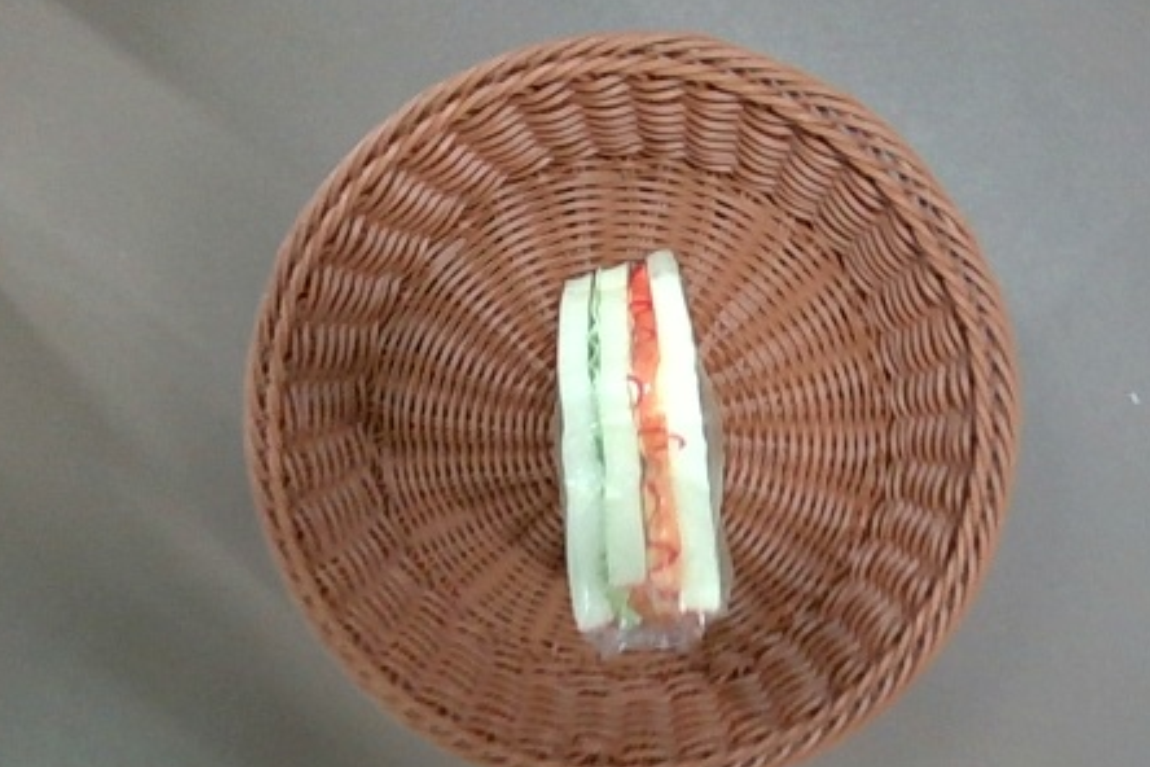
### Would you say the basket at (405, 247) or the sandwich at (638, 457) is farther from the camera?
the basket

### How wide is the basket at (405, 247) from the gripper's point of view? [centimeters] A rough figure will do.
29 centimeters

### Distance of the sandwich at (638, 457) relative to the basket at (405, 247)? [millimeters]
141 millimeters

